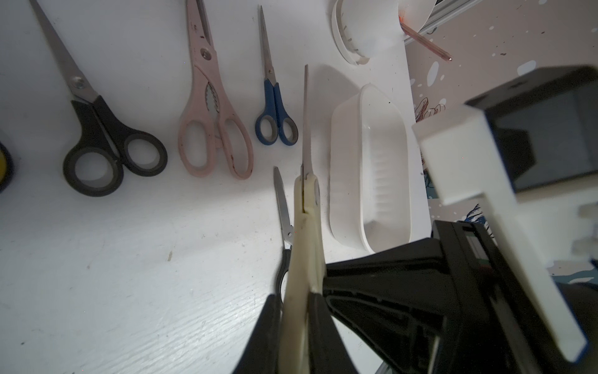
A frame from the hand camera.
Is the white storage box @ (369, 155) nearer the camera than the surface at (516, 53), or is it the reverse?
The white storage box @ (369, 155).
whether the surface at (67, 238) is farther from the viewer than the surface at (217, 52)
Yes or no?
No.
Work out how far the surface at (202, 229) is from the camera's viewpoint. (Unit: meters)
Approximately 0.202 meters.
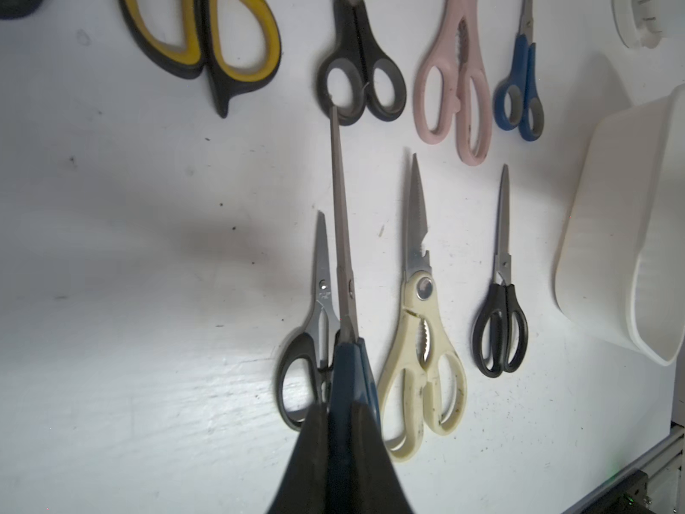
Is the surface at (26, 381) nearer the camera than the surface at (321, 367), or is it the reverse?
The surface at (26, 381).
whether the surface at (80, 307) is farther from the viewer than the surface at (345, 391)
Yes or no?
Yes.
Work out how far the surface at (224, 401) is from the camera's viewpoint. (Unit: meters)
Approximately 0.152 meters.
